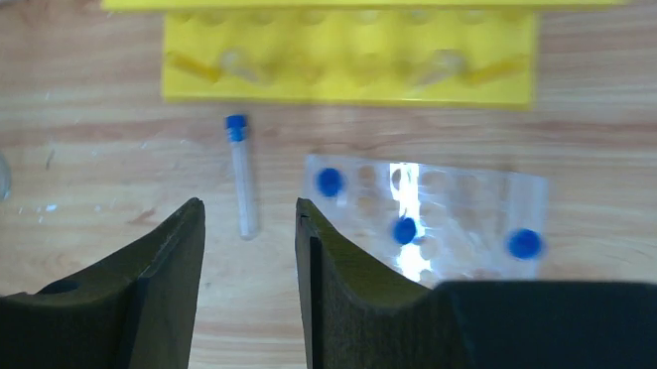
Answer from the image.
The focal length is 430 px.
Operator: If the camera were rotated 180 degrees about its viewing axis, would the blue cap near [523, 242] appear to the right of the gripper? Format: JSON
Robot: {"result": "no"}
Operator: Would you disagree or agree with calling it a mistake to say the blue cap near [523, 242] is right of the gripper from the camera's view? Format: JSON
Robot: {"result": "disagree"}
